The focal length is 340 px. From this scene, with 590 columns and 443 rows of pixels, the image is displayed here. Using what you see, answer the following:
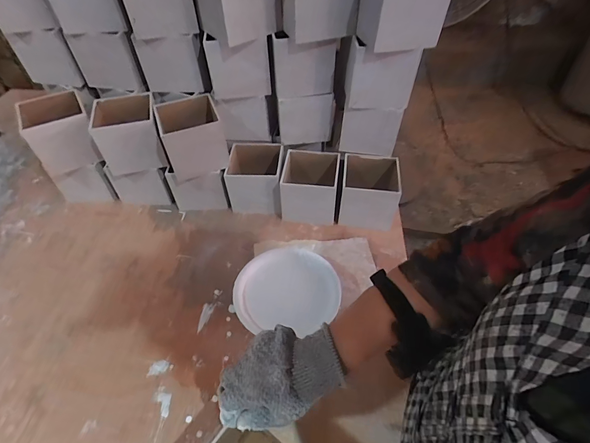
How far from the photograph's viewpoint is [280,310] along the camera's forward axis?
21.70 inches

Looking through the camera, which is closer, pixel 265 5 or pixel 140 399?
pixel 140 399

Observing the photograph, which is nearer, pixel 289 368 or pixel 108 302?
pixel 289 368

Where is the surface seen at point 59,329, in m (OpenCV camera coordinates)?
(-0.408, 0.187, 0.590)

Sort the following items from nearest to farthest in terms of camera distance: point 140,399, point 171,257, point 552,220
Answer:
1. point 552,220
2. point 140,399
3. point 171,257

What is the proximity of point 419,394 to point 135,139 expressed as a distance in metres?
0.62

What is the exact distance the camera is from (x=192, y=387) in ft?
1.71

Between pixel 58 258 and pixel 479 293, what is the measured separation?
0.75 m

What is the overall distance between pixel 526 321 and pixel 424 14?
0.57 meters

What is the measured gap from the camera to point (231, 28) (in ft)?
1.87

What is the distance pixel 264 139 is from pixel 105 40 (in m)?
0.34

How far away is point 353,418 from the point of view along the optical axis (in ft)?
1.58

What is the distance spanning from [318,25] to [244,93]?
0.636 feet

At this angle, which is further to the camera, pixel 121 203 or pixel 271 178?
pixel 121 203

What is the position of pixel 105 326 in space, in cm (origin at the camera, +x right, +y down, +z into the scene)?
(-32.8, 18.2, 58.9)

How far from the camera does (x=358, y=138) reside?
2.283ft

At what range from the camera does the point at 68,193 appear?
0.77m

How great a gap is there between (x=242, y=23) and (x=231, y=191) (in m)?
0.31

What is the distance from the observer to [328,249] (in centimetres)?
67.6

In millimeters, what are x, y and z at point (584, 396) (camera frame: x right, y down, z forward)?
(155, 94, 182)

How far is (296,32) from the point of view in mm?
584

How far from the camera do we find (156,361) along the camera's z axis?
54.6cm

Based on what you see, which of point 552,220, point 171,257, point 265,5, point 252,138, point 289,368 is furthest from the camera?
point 252,138
